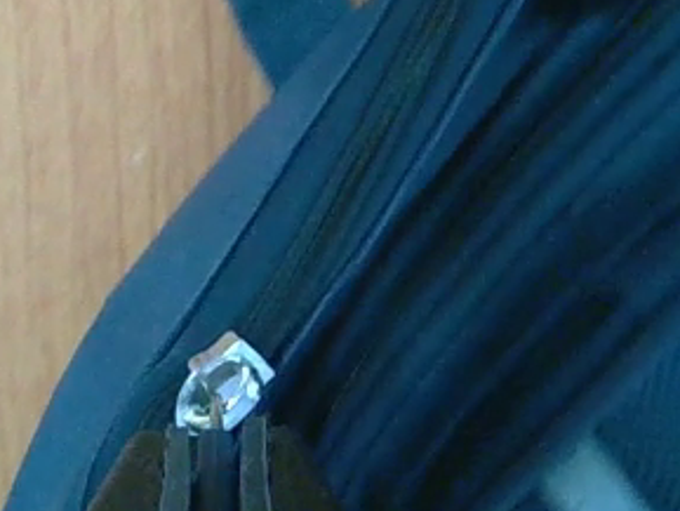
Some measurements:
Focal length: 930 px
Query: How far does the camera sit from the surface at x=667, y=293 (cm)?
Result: Approx. 15.3 cm
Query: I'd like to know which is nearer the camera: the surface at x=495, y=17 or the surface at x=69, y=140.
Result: The surface at x=495, y=17
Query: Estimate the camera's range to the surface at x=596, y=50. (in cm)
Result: Approx. 15.1 cm
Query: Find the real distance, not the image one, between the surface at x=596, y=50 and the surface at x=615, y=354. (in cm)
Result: Approx. 4.7 cm
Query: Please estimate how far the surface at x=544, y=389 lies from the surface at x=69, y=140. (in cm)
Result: Approx. 9.8 cm
